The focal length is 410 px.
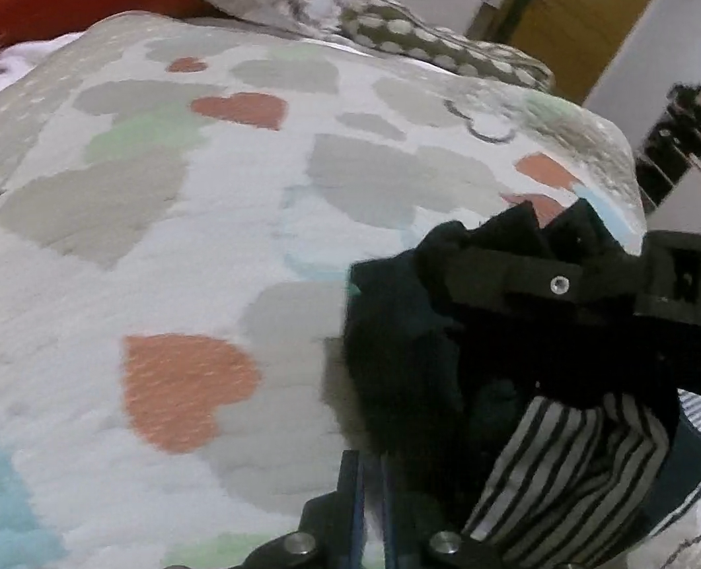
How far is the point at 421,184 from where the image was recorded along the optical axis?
322 millimetres

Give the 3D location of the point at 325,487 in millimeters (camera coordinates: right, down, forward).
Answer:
(-10, 77, 141)

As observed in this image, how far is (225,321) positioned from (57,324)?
0.082 m

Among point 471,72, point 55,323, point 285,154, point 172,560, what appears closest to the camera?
point 172,560

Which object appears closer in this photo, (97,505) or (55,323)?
(97,505)

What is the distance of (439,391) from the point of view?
12.6cm

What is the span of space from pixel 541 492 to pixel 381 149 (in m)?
0.303

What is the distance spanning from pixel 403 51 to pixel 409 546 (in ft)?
2.484

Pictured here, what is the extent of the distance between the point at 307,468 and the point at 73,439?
95mm

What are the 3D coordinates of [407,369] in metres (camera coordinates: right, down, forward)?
(0.020, 0.029, 0.135)

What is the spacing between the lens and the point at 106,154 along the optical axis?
24.3 cm

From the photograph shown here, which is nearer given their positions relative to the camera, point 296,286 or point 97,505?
point 97,505

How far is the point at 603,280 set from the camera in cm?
8.1

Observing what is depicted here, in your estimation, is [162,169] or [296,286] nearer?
[296,286]

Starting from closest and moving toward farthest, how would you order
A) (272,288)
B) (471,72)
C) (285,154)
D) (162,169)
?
1. (272,288)
2. (162,169)
3. (285,154)
4. (471,72)

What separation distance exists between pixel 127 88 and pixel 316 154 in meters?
0.215

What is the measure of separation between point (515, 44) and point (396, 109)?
99.70 inches

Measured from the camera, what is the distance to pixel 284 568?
6.4 centimetres

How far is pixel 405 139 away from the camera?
380 millimetres

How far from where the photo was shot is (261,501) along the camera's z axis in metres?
0.130

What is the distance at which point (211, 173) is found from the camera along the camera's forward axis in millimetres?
254

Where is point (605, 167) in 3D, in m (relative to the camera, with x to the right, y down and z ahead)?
(0.390, -0.202, 0.531)

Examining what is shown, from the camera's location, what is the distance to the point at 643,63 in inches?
79.29
